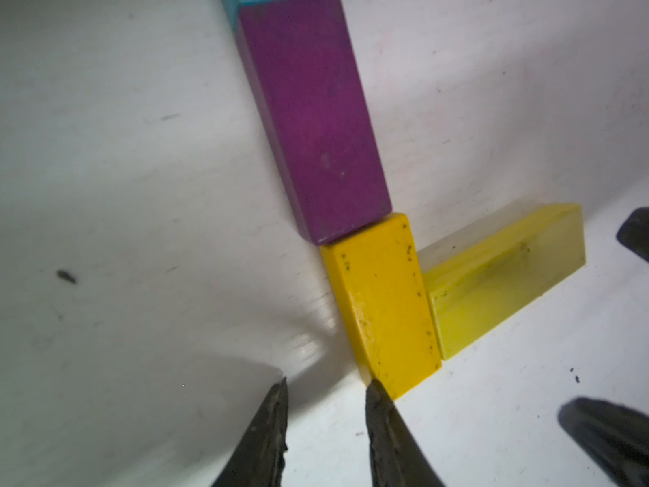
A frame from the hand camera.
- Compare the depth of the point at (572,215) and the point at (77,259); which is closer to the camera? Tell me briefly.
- The point at (77,259) is the nearer one.
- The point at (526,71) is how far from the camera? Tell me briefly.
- Somewhere near 9.5 centimetres.
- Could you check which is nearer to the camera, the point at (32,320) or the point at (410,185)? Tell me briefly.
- The point at (32,320) is closest.
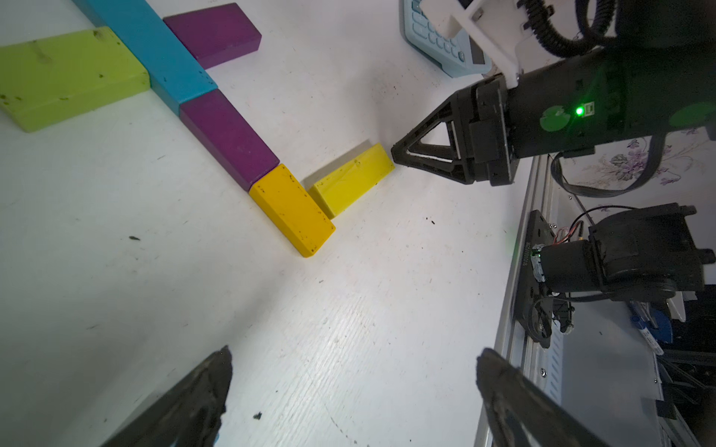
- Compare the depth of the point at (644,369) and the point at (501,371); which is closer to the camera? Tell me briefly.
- The point at (501,371) is the nearer one.
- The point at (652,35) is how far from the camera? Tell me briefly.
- Somewhere near 13.1 centimetres.
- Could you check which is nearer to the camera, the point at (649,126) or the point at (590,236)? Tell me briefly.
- The point at (649,126) is closest.
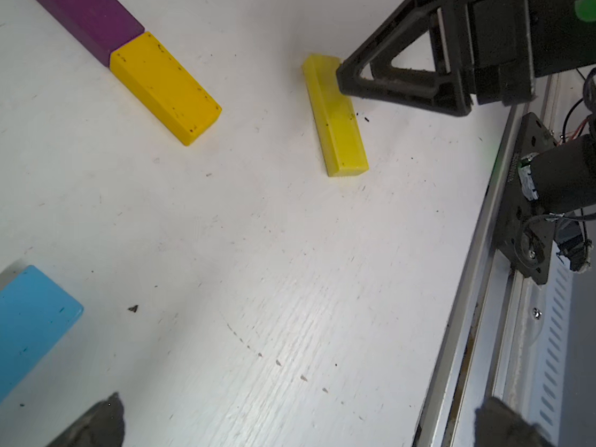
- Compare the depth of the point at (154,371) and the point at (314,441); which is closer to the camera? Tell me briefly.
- The point at (154,371) is the nearer one.
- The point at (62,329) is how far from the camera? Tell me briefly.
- Somewhere near 15.3 centimetres.
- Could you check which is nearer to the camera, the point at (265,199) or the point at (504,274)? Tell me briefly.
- The point at (265,199) is closest.
